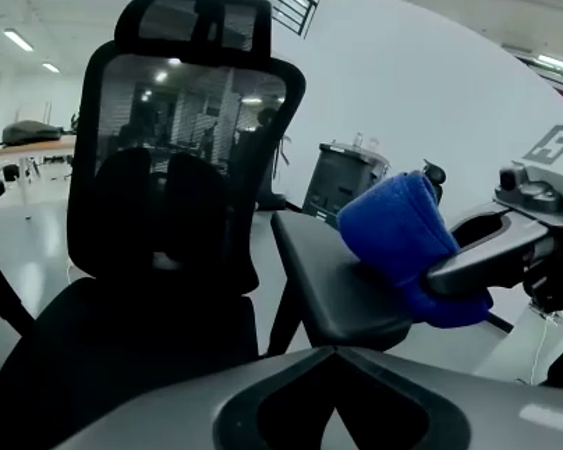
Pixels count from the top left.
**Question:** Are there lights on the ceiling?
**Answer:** Yes, there are.

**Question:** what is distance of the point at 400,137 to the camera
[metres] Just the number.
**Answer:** 1.943

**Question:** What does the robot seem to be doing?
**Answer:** It seems to be wiping the armrest of an office chair with a cloth.

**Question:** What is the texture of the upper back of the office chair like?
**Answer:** It is a see-through mesh.

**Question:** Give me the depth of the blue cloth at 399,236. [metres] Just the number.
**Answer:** 0.129

